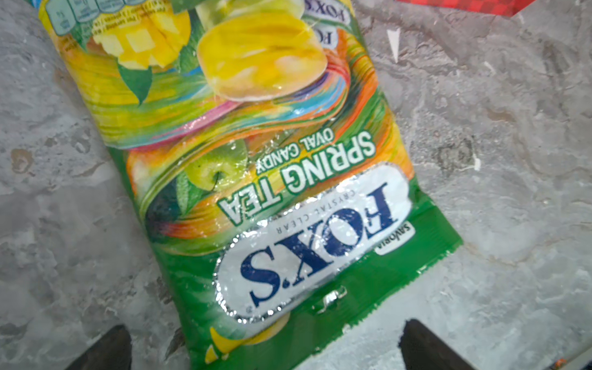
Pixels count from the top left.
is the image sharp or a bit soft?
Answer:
A bit soft and blurry.
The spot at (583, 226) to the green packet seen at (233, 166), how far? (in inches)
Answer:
11.4 inches
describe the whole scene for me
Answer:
A colourful, mostly green candy packet lies on a grey marbled surface, with its text upside down in the view. Part of something red shows at the top edge. Dark, blurry gripper tips poke in at the bottom.
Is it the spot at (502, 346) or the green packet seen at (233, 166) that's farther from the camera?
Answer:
the spot at (502, 346)
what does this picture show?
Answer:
A green Fox's candy packet lying upside down to the camera on a grey marbled surface.
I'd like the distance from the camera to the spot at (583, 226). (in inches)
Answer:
9.7 inches
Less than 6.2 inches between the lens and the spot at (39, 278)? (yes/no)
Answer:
yes
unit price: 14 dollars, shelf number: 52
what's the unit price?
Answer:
The unit price is 14 dollars.
